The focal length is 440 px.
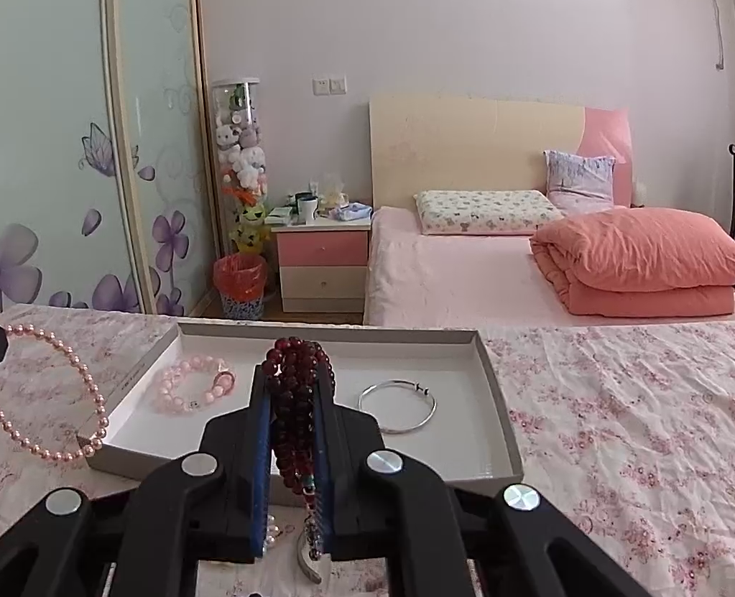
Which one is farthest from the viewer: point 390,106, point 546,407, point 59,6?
point 390,106

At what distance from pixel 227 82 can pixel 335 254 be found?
3.402 feet

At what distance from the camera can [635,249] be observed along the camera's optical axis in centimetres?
111.1

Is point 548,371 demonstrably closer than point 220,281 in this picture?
Yes

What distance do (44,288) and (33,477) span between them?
3.497 feet

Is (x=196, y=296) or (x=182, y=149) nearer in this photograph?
(x=182, y=149)

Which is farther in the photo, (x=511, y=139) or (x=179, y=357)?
(x=511, y=139)

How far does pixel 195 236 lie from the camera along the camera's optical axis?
2.112 meters

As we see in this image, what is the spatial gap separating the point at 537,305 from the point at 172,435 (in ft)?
3.815

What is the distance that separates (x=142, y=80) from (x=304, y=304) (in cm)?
130.1

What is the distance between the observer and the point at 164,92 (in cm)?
169.6

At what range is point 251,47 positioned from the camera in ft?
6.653

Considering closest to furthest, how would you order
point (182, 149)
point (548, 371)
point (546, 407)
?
point (546, 407) → point (548, 371) → point (182, 149)

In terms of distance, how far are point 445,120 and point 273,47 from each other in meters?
0.980

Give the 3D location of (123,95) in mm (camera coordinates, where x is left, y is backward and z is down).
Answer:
(887, -1340, -758)

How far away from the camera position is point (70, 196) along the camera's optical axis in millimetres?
1163

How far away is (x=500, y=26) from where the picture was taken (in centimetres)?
195.7

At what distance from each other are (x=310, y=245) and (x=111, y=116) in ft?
3.527

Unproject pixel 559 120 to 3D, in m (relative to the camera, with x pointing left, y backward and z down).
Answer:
(-1.061, -2.080, -0.910)

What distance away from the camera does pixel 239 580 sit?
222mm

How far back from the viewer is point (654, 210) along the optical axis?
127.5 centimetres

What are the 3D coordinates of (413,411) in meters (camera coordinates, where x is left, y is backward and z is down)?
(-0.042, -0.383, 0.099)

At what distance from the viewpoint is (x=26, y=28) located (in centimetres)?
81.4
